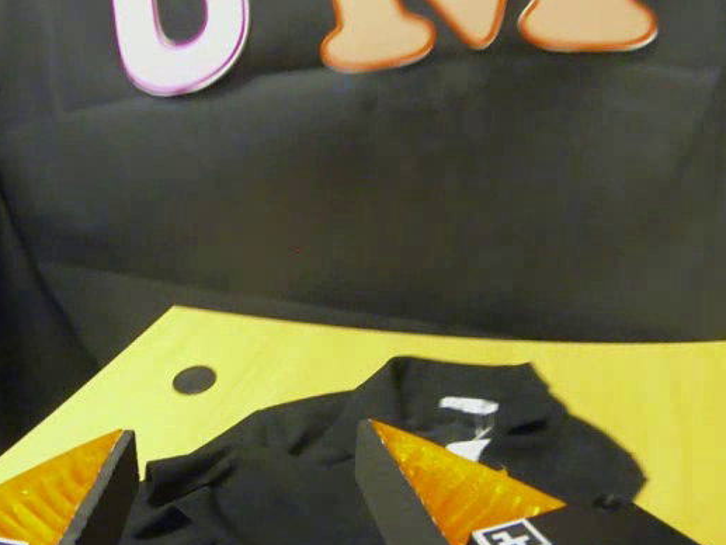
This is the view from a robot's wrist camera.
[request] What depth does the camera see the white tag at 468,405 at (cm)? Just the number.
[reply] 41.9
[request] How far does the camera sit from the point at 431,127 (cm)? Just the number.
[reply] 46.7
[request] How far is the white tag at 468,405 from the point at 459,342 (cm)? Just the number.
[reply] 12.6
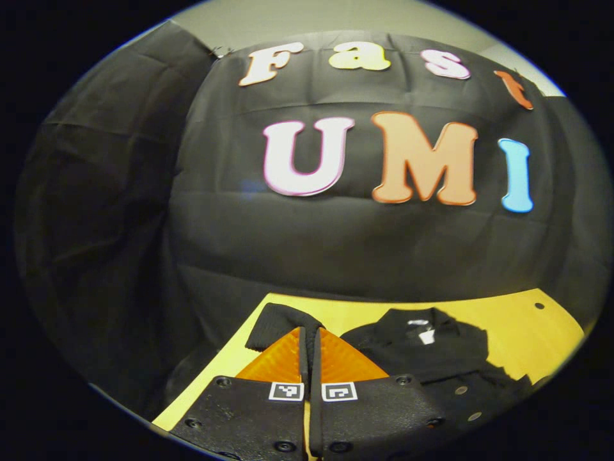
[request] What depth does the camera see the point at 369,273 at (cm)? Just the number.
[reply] 56.8
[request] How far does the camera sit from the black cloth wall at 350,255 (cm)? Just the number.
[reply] 57.1
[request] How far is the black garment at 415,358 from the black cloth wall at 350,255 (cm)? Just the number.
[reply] 36.9
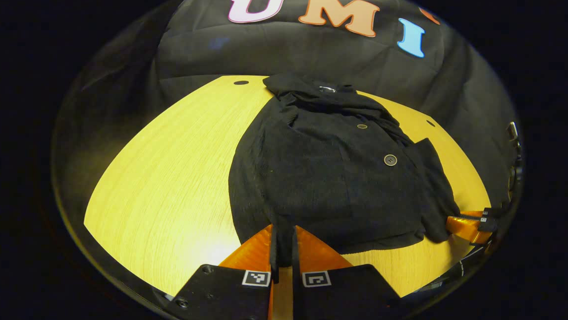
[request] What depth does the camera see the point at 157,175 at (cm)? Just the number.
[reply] 15.8
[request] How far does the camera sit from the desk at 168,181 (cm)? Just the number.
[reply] 15.4
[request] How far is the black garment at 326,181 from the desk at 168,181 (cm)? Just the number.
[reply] 19.0
